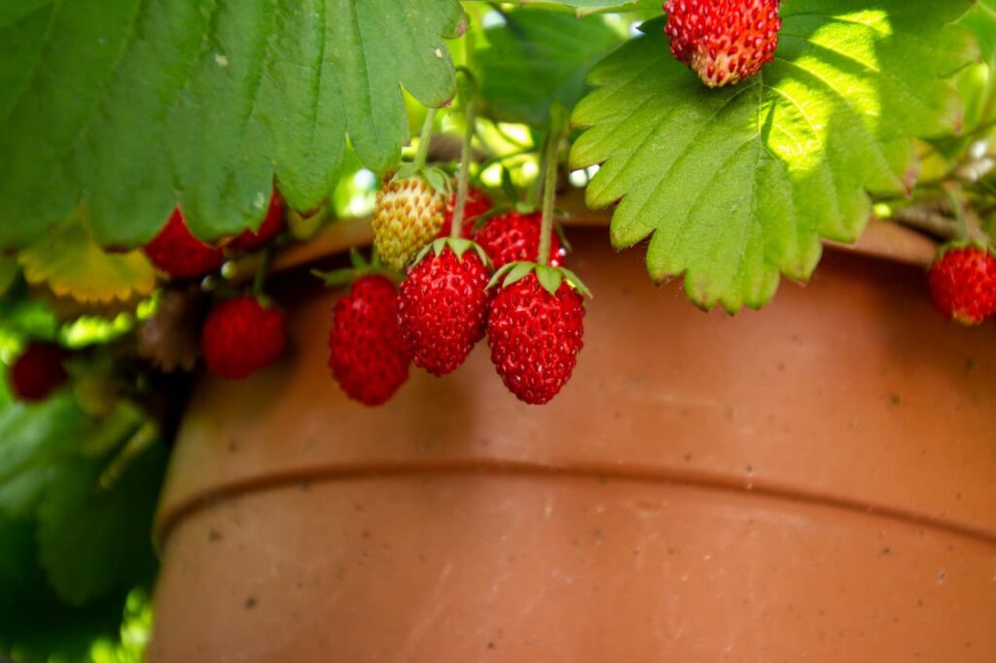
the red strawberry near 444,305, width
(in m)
roughly 0.012 meters
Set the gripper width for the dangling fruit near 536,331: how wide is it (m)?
0.013 meters wide.
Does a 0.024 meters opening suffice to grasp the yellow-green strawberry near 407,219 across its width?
Yes.
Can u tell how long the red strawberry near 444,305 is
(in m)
Around 0.018 meters long.
